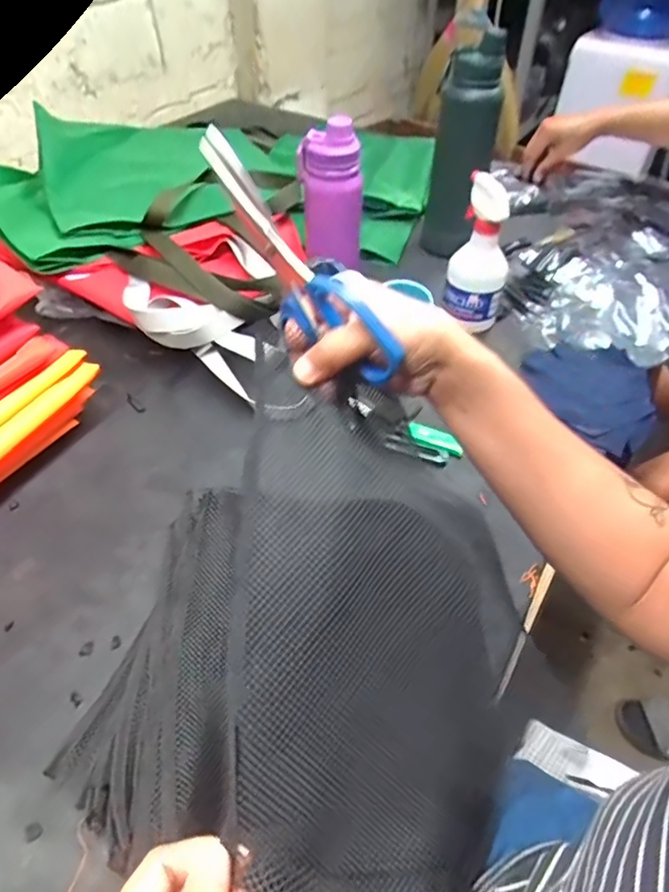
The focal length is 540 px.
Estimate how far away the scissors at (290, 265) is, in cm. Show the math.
Opposite edges: (199, 148), (392, 378)
True size across the view ≈ 18.6 cm
Size in pixels = √((392 − 199)² + (378 − 148)²) = 300 px
Distance = focal length × true size / size in pixels = 540 × 18.6 / 300 = 33.5 cm
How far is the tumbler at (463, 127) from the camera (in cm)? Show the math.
Opposite edges: (485, 32), (451, 255)
True size across the view ≈ 33.9 cm
Size in pixels = √((485 − 451)² + (255 − 32)²) = 226 px
Distance = focal length × true size / size in pixels = 540 × 33.9 / 226 = 81.0 cm
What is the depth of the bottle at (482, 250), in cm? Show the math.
Opposite edges: (500, 182), (463, 325)
True size across the view ≈ 19.6 cm
Size in pixels = √((500 − 463)² + (325 − 182)²) = 148 px
Distance = focal length × true size / size in pixels = 540 × 19.6 / 148 = 71.5 cm
